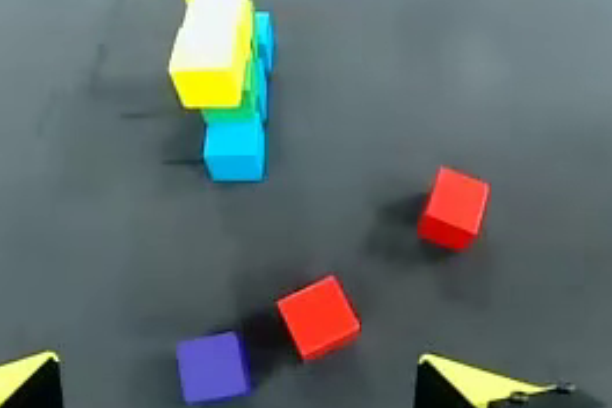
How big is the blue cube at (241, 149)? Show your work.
Actual size ≈ 3.4 cm
Endpoints: (205, 149), (265, 149)
Size in the image = 265 - 205 = 60 px
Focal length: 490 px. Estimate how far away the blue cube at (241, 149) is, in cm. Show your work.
Distance from the camera = focal length * actual size / size in the image = 490 * 3.4 / 60 = 27.8 cm
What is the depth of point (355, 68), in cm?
32.2
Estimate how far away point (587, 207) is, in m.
0.25
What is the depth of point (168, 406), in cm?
24.1
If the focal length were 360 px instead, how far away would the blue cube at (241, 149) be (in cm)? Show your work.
Distance from the camera = focal length * actual size / size in the image = 360 * 3.4 / 60 = 20.4 cm
